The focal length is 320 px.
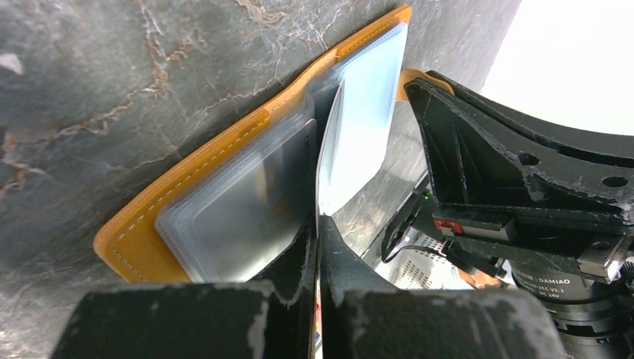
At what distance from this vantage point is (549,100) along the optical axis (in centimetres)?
58.8

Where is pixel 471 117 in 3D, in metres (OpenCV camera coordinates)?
(0.079, -0.034, 0.171)

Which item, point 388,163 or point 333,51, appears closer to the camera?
point 333,51

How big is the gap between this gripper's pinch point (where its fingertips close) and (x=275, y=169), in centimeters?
4.4

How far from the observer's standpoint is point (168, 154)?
8.4 cm

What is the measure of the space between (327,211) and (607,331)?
0.159 metres

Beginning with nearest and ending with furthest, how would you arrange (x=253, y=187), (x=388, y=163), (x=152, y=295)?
(x=152, y=295)
(x=253, y=187)
(x=388, y=163)

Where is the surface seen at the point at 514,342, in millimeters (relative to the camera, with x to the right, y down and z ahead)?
(18, 15, 30)

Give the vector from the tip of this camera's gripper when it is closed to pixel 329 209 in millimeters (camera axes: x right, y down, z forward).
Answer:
(6, -3, 28)

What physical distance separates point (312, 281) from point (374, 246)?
0.344m

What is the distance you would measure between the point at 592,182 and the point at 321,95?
11.8 centimetres

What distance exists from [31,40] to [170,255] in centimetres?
6.0

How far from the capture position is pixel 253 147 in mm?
103

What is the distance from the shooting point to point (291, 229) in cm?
14.1

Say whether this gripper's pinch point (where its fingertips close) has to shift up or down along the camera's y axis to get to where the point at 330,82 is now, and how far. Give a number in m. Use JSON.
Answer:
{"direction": "up", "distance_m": 0.057}

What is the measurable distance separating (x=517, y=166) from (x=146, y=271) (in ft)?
0.521

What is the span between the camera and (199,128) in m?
0.088

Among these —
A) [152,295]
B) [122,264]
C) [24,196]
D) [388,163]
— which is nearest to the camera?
[152,295]

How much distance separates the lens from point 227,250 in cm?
10.9

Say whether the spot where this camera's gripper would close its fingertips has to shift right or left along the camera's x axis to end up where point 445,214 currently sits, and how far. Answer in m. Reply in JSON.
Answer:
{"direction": "right", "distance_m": 0.078}

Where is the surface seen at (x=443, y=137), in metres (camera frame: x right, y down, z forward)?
(0.073, -0.026, 0.195)

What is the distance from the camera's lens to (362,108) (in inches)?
6.21

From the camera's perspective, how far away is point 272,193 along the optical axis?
0.119 meters

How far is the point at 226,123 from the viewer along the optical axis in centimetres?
9.6

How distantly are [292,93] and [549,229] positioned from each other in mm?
138

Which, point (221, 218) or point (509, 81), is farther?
point (509, 81)

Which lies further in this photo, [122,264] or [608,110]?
[608,110]
